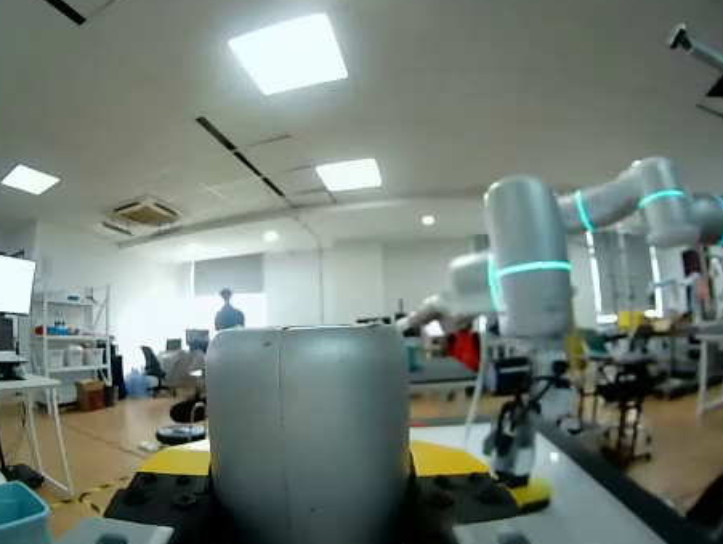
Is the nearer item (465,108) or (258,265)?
(465,108)

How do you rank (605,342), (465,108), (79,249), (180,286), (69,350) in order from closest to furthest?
(605,342) < (465,108) < (69,350) < (79,249) < (180,286)

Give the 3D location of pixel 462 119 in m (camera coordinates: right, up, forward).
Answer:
(0.882, 1.292, 2.600)

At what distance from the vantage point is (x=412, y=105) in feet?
7.94

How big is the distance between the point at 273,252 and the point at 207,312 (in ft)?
4.80

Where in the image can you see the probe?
(311, 495)

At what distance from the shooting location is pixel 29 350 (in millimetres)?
2708

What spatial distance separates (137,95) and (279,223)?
288.2cm

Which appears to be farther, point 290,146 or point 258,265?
point 258,265

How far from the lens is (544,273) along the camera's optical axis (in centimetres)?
33.9

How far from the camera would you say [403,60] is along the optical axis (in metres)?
1.92

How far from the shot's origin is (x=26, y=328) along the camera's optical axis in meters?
2.75

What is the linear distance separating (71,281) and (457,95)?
511.9 centimetres

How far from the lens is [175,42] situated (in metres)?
1.44

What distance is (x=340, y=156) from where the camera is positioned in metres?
3.16

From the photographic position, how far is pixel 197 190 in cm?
341.7

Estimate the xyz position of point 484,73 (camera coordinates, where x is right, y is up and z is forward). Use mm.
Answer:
(909, 1407, 2000)

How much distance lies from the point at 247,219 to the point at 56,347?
3.19 meters
